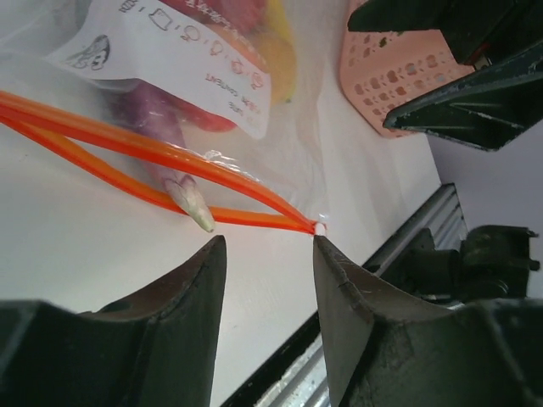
**Question:** Which one is more in the foreground, point <325, 206> or point <487, 211>?
**Answer:** Point <325, 206> sits closer.

**Question:** Camera-to-point <135, 293> range (centimeters)? No need to be exact.
**Answer:** The depth is 9 centimetres.

**Question:** Compute the depth of point <135, 179> in camera coordinates. Answer in centimeters. No need to be exact.
**Answer:** Depth: 23 centimetres.

